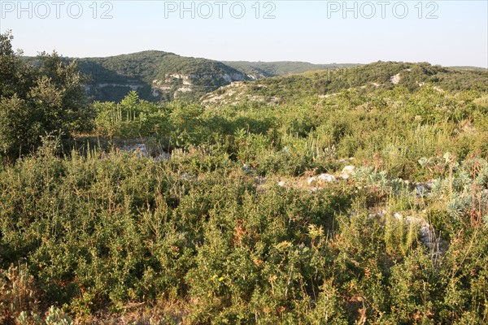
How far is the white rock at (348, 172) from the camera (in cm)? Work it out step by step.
Edges: (353, 165), (342, 178)
Actual size ≈ 32.3 cm
Size in the image = √((353 − 342)² + (178 − 165)²) = 17 px
Focal length ≈ 340 px
Distance = focal length × actual size / size in the image = 340 × 32.3 / 17 = 646.0 cm
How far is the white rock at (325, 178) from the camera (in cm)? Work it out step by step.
Edges: (317, 177), (336, 179)
Actual size ≈ 34.0 cm
Size in the image = √((336 − 317)² + (179 − 177)²) = 19 px
Distance = focal length × actual size / size in the image = 340 × 34.0 / 19 = 608.4 cm
